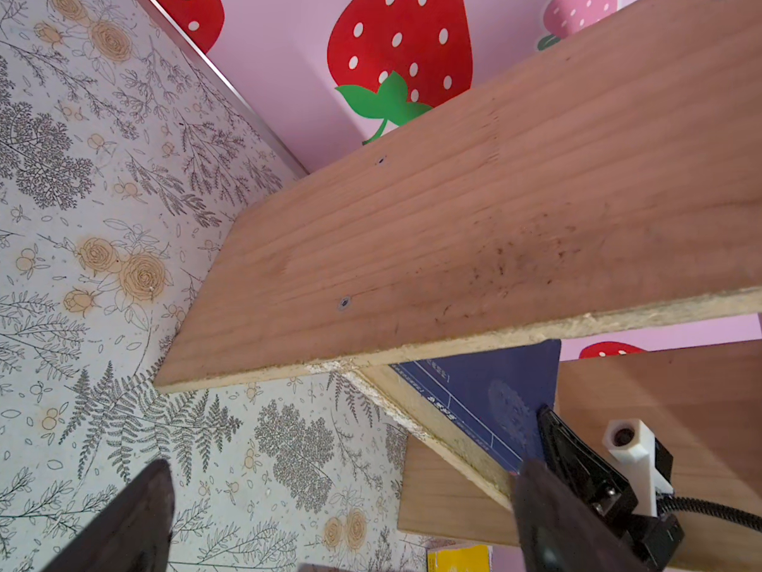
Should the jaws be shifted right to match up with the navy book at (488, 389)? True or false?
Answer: True
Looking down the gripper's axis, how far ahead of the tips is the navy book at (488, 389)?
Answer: 150 millimeters
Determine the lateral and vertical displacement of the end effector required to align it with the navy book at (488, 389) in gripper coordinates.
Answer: 94 millimeters to the right; 130 millimeters down
